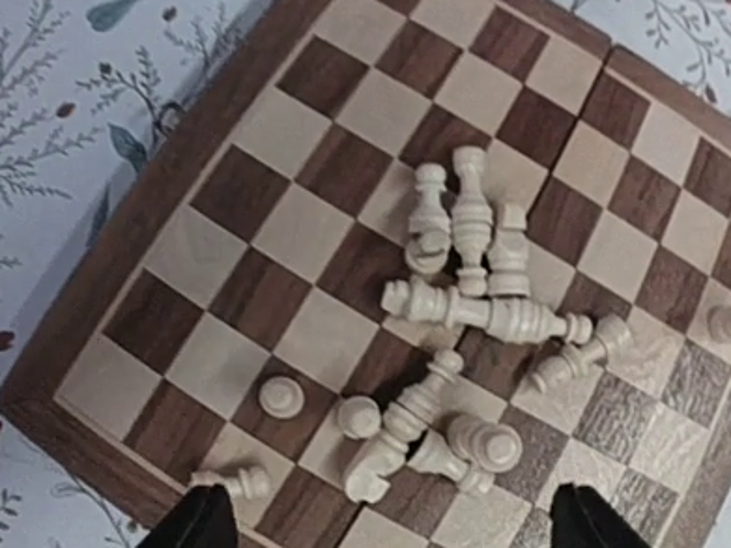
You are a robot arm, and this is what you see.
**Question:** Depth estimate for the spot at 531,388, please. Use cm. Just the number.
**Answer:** 24.2

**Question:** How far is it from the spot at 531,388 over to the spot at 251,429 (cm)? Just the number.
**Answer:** 10.8

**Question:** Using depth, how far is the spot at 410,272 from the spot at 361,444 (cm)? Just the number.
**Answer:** 6.9

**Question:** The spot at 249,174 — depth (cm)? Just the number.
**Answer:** 24.9

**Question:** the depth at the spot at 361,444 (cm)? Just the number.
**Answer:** 23.4

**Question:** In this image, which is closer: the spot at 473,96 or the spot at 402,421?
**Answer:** spot at 402,421

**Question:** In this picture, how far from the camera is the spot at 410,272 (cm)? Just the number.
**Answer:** 24.7

